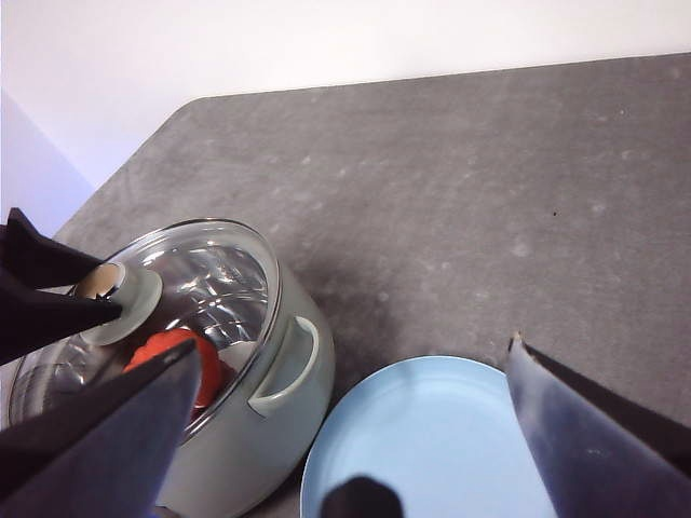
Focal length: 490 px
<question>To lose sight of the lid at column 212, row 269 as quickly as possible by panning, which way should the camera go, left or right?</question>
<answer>Right</answer>
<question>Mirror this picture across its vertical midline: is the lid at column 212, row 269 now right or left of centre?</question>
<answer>Right</answer>
